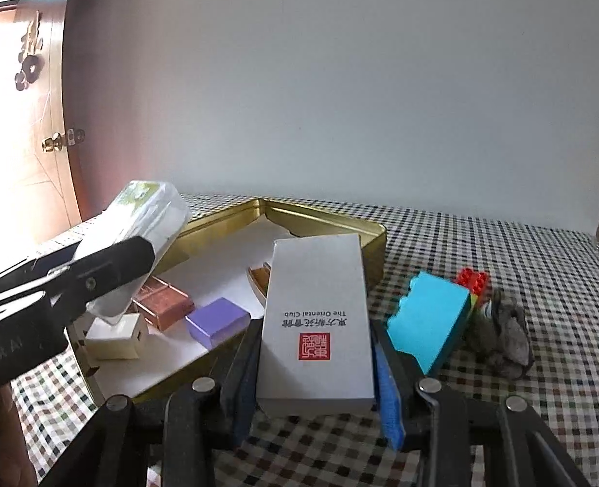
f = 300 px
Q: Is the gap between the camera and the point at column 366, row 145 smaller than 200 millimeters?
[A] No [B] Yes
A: A
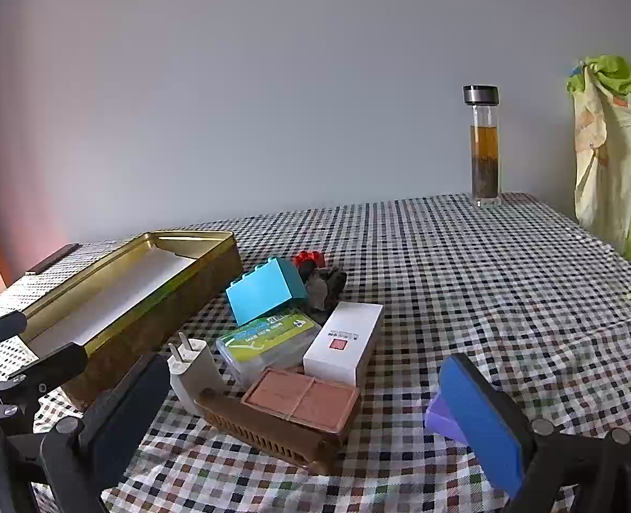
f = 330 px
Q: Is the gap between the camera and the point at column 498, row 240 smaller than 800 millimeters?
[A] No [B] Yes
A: B
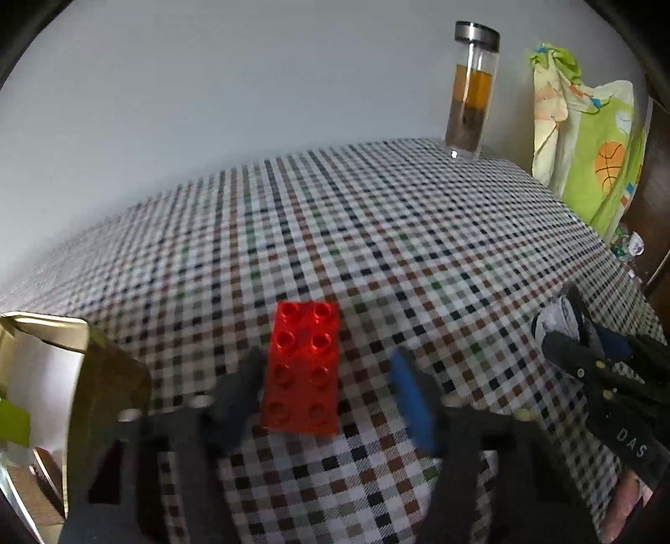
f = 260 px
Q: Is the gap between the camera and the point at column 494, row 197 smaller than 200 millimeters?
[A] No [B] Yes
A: A
